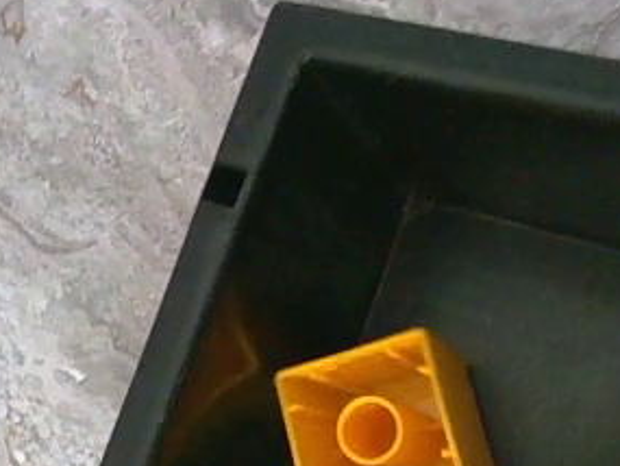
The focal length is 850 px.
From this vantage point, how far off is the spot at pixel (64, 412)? Approx. 23.7 cm.
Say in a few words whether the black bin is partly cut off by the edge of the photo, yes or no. Yes, it's partly cut off
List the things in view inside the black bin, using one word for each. Block
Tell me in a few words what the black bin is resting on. A mottled grey surface
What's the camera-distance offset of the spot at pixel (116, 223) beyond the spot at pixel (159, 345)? Approx. 10.4 cm.
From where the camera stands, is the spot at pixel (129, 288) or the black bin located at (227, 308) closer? The black bin located at (227, 308).
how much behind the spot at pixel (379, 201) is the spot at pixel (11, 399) Approx. 4.8 cm.
